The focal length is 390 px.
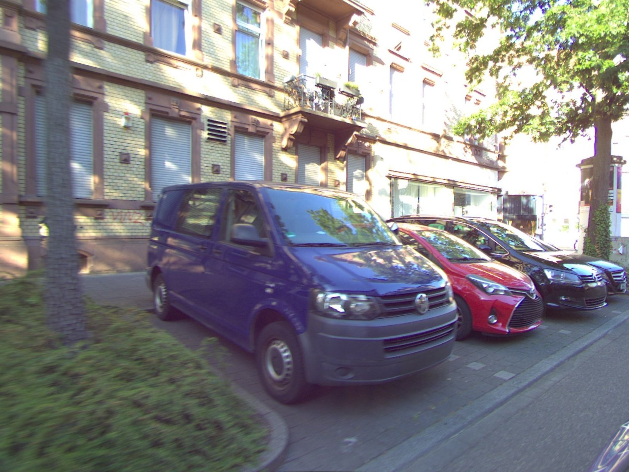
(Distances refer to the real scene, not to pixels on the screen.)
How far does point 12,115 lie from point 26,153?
0.71 meters

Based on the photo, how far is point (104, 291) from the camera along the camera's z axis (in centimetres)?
673

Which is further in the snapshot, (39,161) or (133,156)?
(133,156)

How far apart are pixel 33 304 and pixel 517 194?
4468cm

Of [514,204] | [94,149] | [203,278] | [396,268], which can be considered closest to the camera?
[396,268]

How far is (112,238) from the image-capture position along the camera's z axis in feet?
29.8

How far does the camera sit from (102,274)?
8556 mm

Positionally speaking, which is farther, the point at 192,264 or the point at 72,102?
the point at 192,264

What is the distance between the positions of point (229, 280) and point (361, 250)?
55.1 inches

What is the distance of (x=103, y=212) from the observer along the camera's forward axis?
354 inches

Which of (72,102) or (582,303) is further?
(582,303)

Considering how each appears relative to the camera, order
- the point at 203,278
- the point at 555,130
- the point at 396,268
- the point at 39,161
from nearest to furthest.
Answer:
1. the point at 396,268
2. the point at 203,278
3. the point at 39,161
4. the point at 555,130

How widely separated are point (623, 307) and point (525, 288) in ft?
13.3

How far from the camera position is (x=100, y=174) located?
29.3 ft

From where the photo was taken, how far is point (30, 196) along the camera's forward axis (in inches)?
317

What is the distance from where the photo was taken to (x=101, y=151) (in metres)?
8.93

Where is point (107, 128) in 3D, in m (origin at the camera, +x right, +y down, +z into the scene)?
(-4.75, -2.38, 9.01)

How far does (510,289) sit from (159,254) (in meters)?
4.81

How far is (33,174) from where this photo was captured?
321 inches

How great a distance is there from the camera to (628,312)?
7118 millimetres

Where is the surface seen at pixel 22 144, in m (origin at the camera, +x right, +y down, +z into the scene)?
(-5.92, -1.78, 8.00)

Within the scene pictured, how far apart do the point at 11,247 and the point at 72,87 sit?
6.76 m

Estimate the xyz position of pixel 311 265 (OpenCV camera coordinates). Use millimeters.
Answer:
(-21, 228, 3117)
